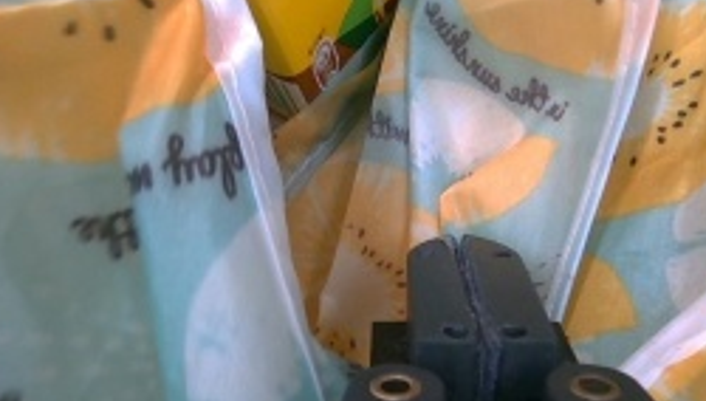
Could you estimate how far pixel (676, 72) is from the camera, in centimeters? 10.5 cm
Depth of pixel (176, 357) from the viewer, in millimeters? 86 mm
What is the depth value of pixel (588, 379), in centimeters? 6.9 cm
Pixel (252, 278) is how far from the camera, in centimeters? 9.0 cm
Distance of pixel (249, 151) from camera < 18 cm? yep
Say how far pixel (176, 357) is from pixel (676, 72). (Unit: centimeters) 9.4 cm
